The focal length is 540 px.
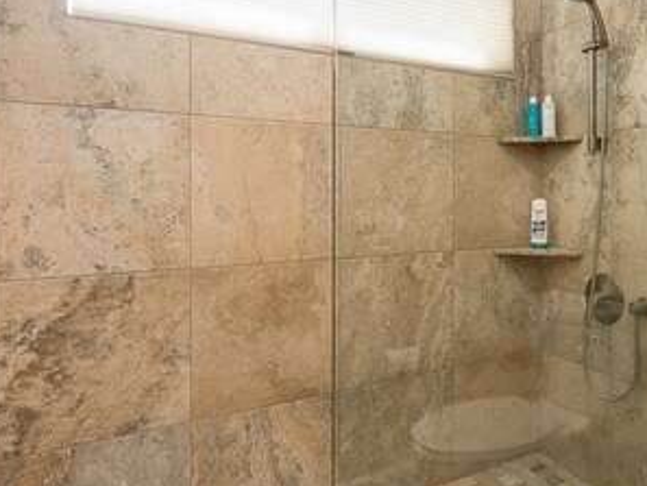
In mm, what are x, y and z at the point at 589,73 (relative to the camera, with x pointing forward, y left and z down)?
(1502, -815, -526)

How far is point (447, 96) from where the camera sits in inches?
59.5

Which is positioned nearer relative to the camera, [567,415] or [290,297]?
[567,415]

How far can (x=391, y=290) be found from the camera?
1460 mm

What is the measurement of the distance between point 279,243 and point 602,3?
1290 mm

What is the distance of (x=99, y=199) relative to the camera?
177cm

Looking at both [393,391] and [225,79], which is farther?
[225,79]

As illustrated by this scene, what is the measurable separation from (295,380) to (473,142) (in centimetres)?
101

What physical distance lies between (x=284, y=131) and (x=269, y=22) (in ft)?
1.19

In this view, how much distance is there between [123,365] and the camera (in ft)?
5.97

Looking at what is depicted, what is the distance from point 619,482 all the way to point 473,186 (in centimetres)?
101

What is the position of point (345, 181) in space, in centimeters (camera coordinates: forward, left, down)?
(142, -7, -16)

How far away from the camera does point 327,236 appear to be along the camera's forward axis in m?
1.96

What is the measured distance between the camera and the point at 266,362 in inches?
76.0

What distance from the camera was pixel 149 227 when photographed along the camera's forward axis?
181 centimetres

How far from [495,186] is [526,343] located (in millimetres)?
472

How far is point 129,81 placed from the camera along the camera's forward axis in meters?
1.76

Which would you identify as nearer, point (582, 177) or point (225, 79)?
point (582, 177)

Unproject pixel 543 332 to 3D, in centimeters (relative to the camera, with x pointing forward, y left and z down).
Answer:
(152, -66, 27)

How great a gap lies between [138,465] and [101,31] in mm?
1273

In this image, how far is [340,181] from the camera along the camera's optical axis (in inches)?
56.1
